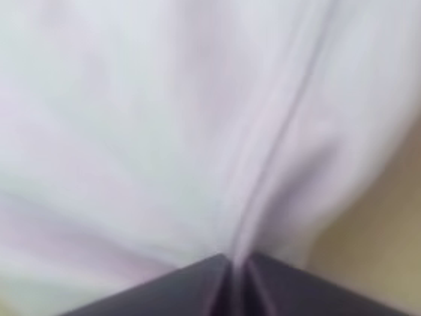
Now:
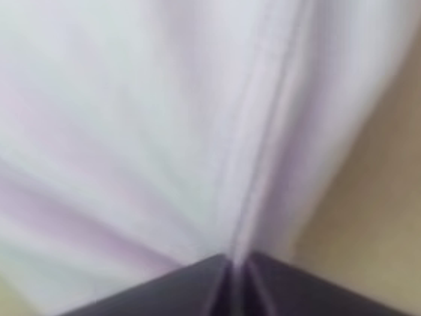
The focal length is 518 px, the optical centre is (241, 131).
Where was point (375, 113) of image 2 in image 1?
[396, 146]
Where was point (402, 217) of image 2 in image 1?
[417, 241]
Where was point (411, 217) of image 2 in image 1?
out of view
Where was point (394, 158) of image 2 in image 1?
[413, 187]
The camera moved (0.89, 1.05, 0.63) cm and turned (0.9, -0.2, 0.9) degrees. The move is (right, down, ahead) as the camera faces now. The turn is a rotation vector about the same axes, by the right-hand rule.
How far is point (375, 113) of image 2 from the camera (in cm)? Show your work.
Match in image 1: (396, 146)
Lens distortion: too large to triangulate
Depth by eye ~ 13.8 cm
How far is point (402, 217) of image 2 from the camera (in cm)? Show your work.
Match in image 1: (417, 241)
Lens distortion: too large to triangulate
Depth by eye ~ 14.3 cm
